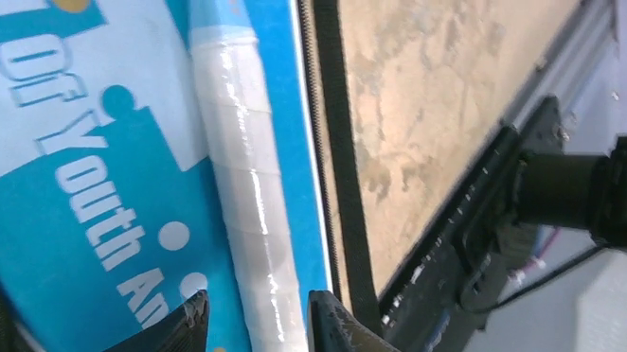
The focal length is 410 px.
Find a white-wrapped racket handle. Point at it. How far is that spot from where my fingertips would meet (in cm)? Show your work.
Where the fingertips would meet: at (266, 300), depth ≈ 14.8 cm
White-wrapped racket handle: at (227, 65), depth ≈ 14.2 cm
Forward = object depth - fingertip depth = 14.2 - 14.8 = -0.6 cm
Right of the fingertips ≈ -1.3 cm
Down from the fingertips ≈ -8.3 cm
Distance = sqrt(forward^2 + right^2 + down^2) = sqrt((-0.6)^2 + (-1.3)^2 + (-8.3)^2) = 8.4 cm
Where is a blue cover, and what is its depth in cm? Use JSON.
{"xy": [38, 87], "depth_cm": 12.2}
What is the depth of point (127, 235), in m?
0.148
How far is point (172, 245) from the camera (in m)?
0.161
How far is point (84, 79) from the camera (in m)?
0.129
